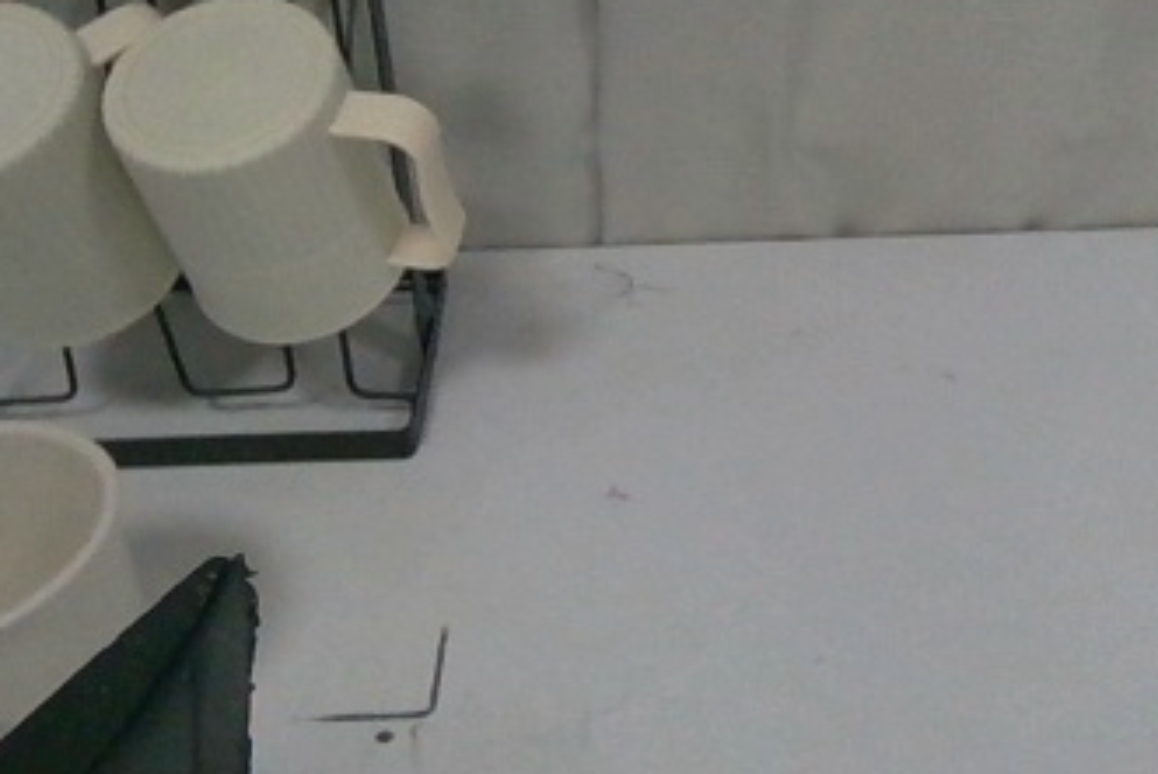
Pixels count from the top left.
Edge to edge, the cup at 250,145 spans 8 centimeters.
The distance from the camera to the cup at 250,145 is 42 centimeters.
